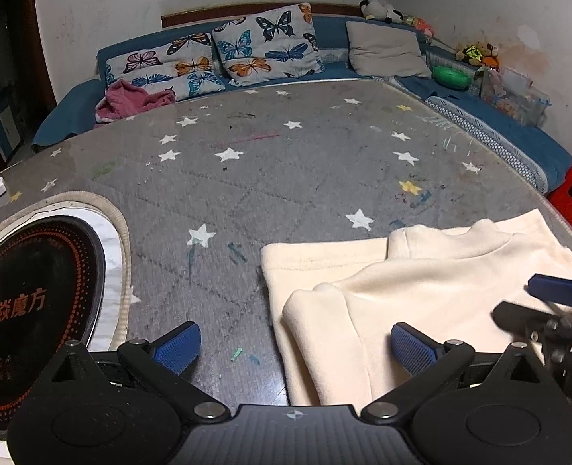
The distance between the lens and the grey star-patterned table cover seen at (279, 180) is 27.3 cm.
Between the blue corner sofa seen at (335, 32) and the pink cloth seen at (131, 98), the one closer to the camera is the pink cloth.
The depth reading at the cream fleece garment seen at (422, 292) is 16.4 cm.
